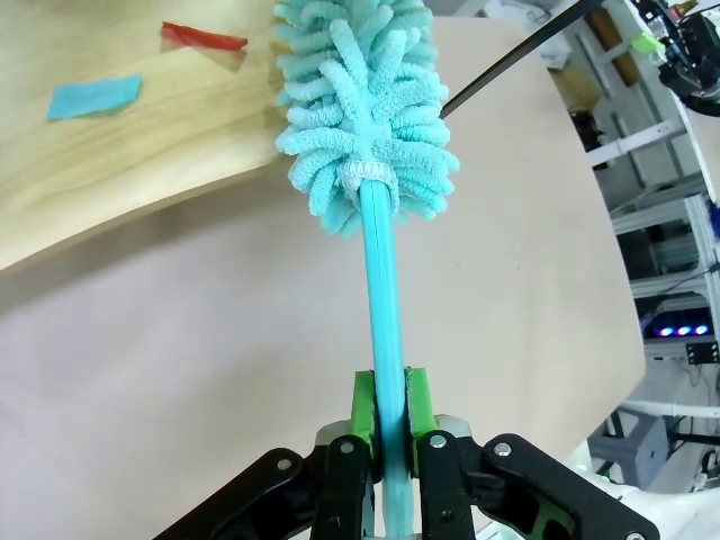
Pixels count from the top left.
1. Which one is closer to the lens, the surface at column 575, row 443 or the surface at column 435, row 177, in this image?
surface at column 435, row 177
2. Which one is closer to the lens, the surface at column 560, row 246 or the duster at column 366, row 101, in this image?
duster at column 366, row 101
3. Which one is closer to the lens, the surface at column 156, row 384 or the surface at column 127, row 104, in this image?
surface at column 127, row 104
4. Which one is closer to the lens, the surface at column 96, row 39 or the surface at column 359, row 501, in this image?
surface at column 359, row 501
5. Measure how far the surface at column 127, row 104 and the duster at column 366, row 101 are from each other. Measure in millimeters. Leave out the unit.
129
